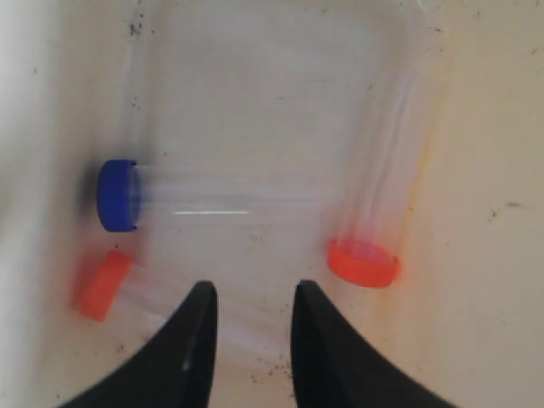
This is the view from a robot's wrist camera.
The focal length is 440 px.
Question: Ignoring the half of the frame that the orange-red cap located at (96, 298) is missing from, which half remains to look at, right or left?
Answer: Left.

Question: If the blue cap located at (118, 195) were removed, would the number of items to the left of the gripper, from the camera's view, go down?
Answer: Yes.

